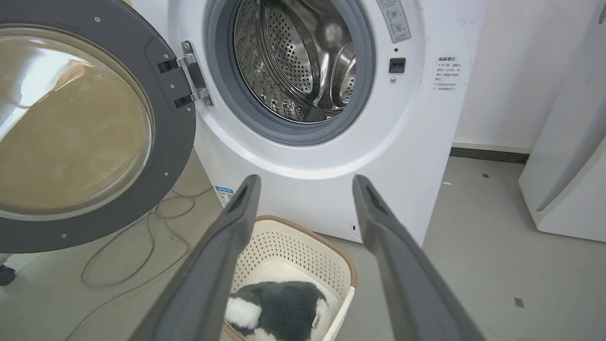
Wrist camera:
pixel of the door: (174, 127)
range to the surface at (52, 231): 388 millimetres
